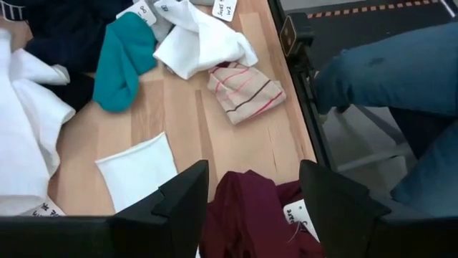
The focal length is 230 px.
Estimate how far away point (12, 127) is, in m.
0.257
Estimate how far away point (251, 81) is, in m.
0.303
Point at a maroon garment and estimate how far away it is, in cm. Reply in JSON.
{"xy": [248, 232], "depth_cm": 22.1}
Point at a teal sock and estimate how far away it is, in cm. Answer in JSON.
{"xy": [126, 60], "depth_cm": 32.1}
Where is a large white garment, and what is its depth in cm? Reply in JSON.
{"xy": [36, 113], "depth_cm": 26.4}
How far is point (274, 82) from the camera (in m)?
0.327
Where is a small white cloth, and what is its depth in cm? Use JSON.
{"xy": [202, 44], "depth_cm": 30.1}
